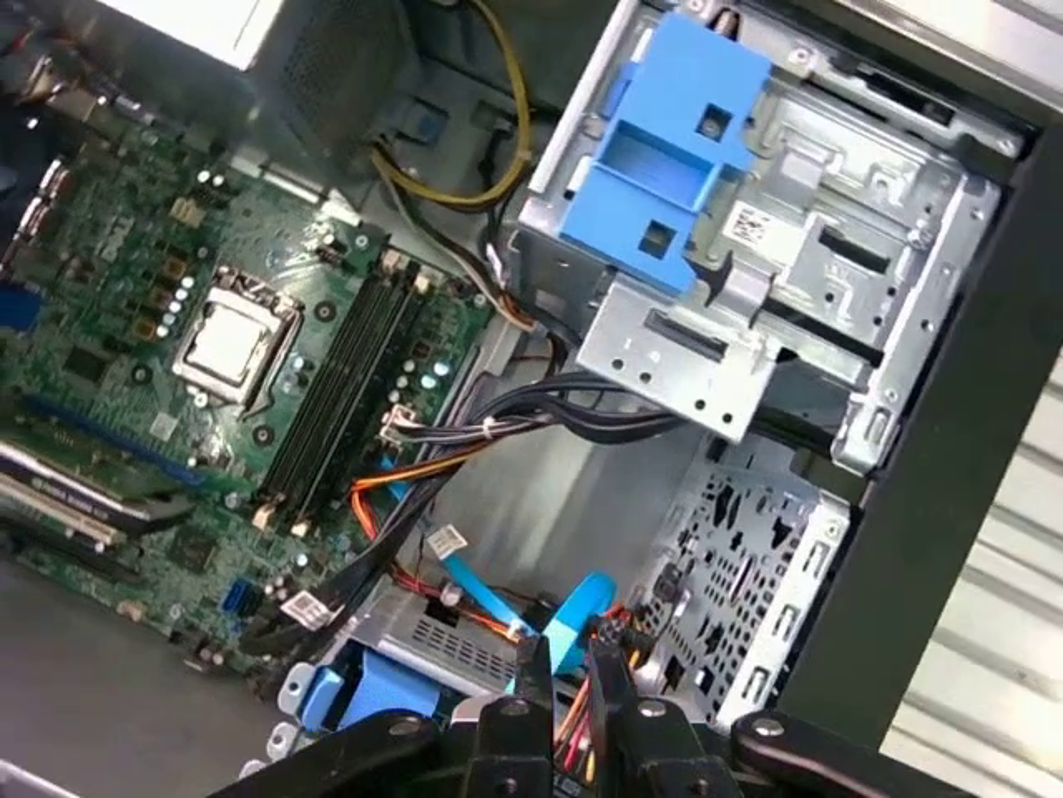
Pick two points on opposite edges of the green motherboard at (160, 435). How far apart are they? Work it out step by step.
Physical size ≈ 24.7 cm
Endpoints: (71, 590), (298, 197)
Size in pixels = sqrt((298 - 71)^2 + (590 - 197)^2) = 454 px
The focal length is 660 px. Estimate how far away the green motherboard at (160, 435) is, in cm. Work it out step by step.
Distance = focal length * physical size / size in pixels = 660 * 24.7 / 454 = 35.9 cm
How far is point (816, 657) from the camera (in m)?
0.203
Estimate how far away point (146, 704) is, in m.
0.296
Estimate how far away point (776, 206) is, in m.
0.218
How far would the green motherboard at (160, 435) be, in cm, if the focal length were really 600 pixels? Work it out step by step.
Distance = focal length * physical size / size in pixels = 600 * 24.7 / 454 = 32.6 cm
